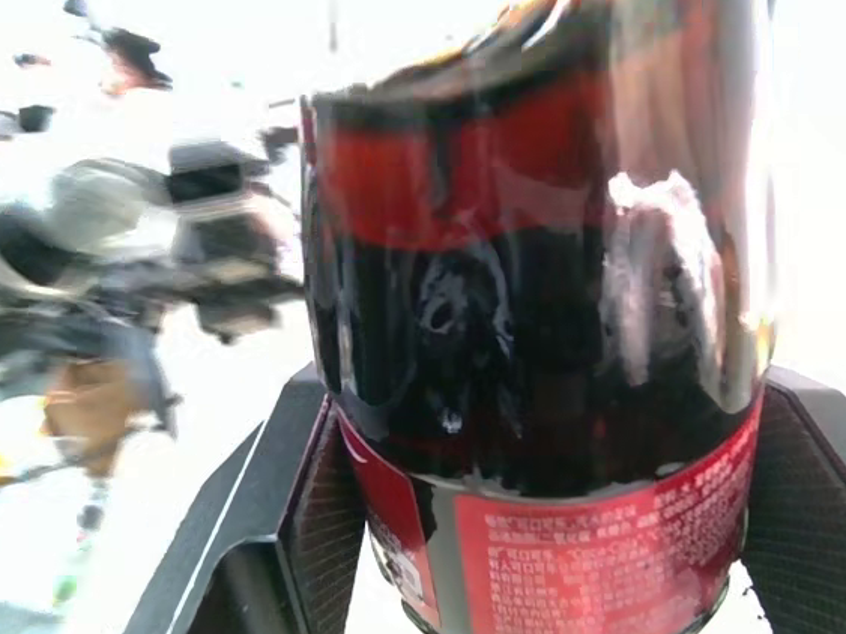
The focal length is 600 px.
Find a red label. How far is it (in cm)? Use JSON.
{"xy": [576, 586], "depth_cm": 6.0}
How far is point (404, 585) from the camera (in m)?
0.07
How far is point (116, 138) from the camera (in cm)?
26.9
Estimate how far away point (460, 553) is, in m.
0.06
